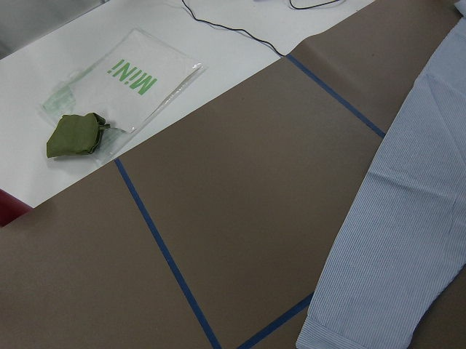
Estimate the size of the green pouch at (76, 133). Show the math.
Real size ≈ 12.7 cm
Edge pixels: (50, 136), (102, 132)
Size in pixels = √((102 - 50)² + (136 - 132)²) = 52 px
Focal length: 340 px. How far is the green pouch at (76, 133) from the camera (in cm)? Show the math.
Depth = focal length · real size / size in pixels = 340 · 12.7 / 52 = 83.0 cm
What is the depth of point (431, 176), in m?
0.518
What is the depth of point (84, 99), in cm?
88.9
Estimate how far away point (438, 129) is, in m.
0.555
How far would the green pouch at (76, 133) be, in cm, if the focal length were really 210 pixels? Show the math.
Depth = focal length · real size / size in pixels = 210 · 12.7 / 52 = 51.3 cm
